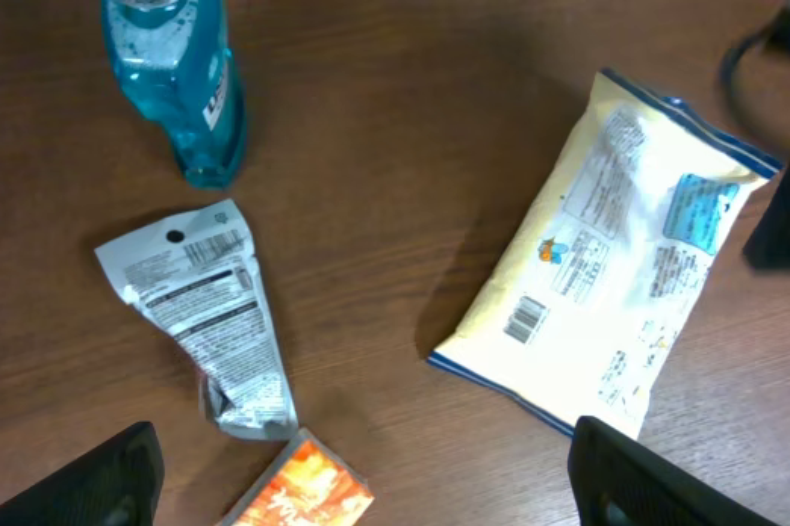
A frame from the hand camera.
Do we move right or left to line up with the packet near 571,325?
right
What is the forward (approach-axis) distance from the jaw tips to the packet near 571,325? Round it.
7 in
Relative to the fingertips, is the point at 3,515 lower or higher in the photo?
lower
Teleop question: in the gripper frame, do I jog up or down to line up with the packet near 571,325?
down
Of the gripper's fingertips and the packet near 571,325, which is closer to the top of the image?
the packet near 571,325
